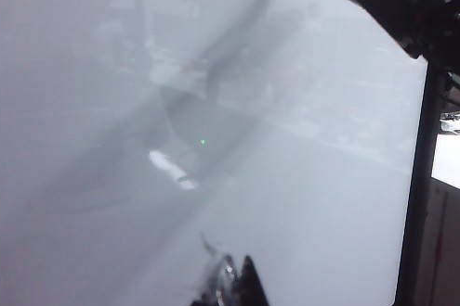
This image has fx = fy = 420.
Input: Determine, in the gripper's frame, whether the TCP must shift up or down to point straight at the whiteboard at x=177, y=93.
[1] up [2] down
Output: 2
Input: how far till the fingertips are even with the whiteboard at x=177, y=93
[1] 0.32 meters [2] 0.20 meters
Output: 1
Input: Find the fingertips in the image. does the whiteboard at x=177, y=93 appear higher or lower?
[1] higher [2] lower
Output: 1
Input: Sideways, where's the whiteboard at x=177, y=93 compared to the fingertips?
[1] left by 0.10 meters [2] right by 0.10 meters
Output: 1
